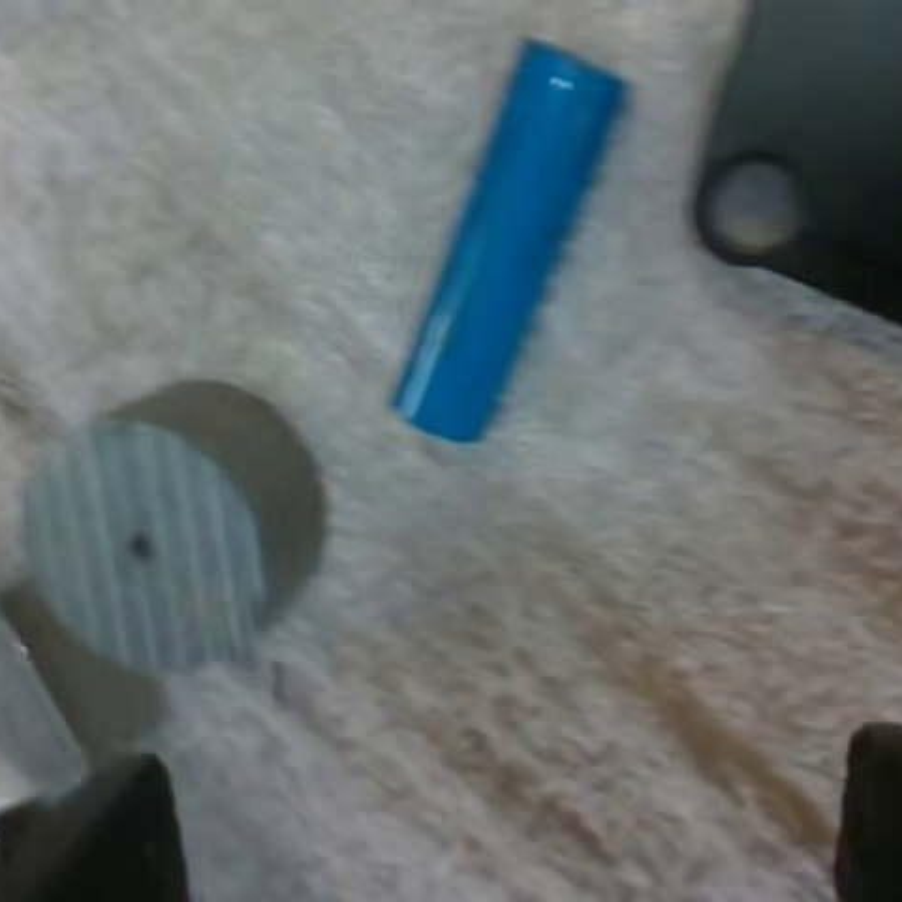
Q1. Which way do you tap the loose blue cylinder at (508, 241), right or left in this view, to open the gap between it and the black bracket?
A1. left

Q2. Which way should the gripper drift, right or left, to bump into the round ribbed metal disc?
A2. left

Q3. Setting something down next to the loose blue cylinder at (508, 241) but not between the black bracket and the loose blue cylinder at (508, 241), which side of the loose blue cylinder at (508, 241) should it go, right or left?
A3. left

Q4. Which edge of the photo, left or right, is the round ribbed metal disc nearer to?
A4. left

